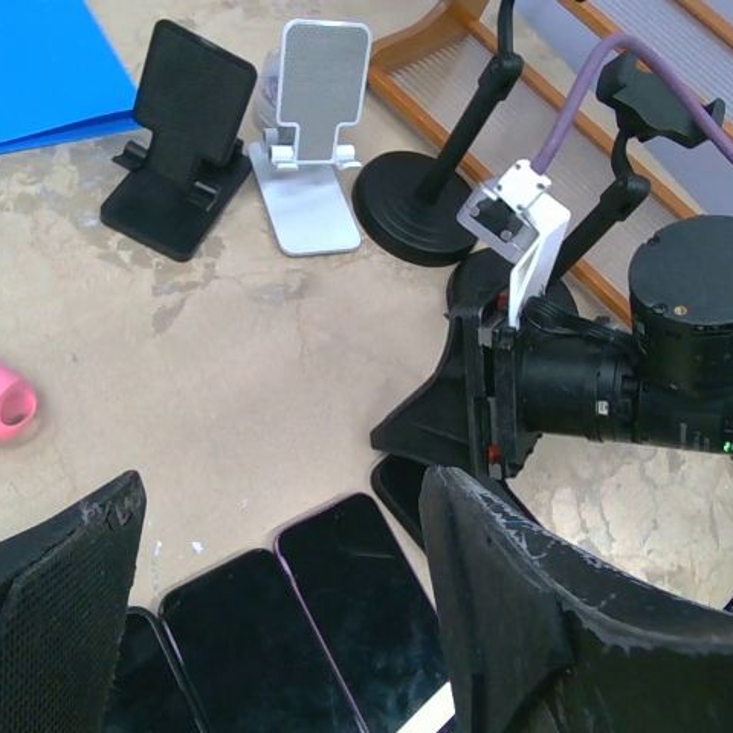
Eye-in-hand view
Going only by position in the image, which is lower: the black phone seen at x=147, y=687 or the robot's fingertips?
The black phone seen at x=147, y=687
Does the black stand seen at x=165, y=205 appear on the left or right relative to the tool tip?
Left
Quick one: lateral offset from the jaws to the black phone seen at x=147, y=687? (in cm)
Left by 8.3 cm
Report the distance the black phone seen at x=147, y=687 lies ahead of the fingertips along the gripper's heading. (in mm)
21 mm
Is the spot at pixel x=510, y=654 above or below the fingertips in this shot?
Below
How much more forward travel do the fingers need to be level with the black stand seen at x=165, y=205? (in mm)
316 mm
